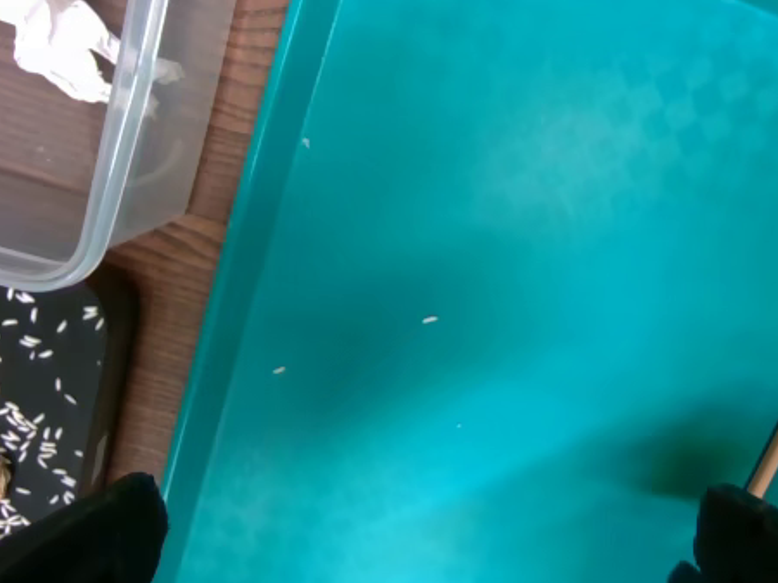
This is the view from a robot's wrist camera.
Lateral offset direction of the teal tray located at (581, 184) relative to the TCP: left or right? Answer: The answer is right.
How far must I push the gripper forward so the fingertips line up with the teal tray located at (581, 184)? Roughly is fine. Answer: The teal tray located at (581, 184): 7 in.
